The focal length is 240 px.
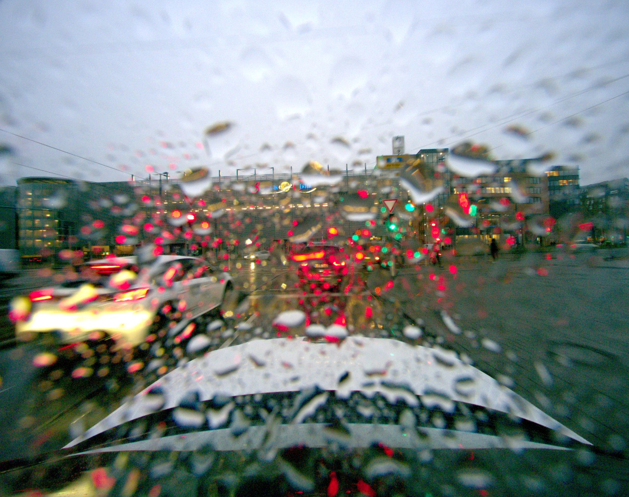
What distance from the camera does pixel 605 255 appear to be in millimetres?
14350

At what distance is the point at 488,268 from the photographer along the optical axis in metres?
13.0

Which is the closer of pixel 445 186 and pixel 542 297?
pixel 542 297

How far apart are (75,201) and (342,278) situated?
333 feet

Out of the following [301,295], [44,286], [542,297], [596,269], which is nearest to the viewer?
[44,286]

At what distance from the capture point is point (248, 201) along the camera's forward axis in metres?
68.2

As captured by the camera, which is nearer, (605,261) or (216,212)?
(216,212)

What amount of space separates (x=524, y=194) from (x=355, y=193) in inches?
3444

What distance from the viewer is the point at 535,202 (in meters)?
73.7

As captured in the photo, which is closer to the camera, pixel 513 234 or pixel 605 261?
pixel 605 261

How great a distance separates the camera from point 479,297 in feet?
20.2

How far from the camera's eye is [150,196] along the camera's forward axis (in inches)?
421

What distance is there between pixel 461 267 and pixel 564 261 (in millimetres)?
6330

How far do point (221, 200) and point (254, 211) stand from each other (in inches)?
2278

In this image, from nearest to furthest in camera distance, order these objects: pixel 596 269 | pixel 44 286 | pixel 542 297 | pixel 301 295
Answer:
1. pixel 44 286
2. pixel 542 297
3. pixel 301 295
4. pixel 596 269

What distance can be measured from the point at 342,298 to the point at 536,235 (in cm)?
9453

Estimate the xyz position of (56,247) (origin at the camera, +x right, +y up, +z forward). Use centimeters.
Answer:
(-7866, -15, 7054)

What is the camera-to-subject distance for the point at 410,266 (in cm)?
1206

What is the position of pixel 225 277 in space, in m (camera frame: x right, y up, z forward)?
(-2.42, -0.77, 6.08)

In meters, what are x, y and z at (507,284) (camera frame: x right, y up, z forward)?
(6.16, -1.20, 7.68)

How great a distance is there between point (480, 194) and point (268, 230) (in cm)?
6443

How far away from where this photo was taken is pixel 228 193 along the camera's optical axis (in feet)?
39.5

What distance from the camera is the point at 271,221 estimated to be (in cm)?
6772
